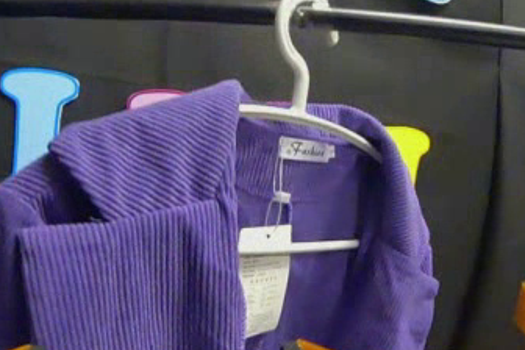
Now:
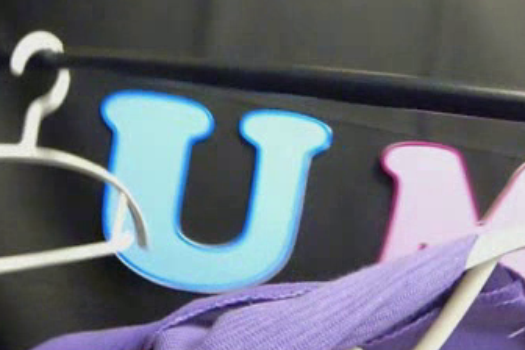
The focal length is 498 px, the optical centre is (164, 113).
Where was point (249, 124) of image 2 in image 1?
[8, 81]
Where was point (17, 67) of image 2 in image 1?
out of view
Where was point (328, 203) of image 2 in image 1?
hidden
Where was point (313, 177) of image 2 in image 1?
[63, 125]
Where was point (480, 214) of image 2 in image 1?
hidden
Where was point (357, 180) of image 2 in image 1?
hidden
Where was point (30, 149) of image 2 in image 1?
out of view
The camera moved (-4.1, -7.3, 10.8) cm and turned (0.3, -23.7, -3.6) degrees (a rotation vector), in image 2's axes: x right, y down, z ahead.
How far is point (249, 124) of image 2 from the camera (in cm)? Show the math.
Match in image 1: (8, 81)
Lens distortion: too large to triangulate
Depth by eye: about 66.7 cm
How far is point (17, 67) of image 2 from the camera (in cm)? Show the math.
Match in image 1: out of view, so can't triangulate
Depth by eye: about 34.5 cm
